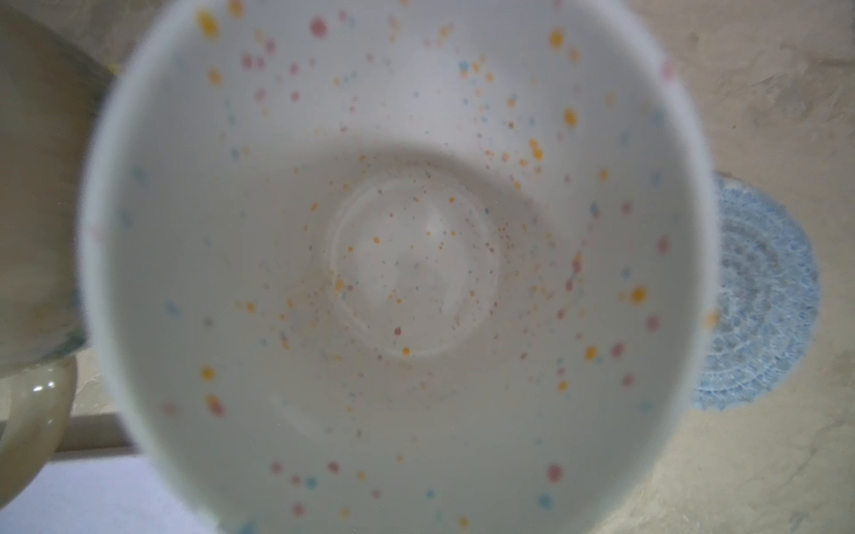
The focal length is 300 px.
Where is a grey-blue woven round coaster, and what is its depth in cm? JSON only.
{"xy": [770, 277], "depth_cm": 14.5}
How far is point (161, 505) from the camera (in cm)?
13.9
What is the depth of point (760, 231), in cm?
14.5
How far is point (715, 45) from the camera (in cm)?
15.0
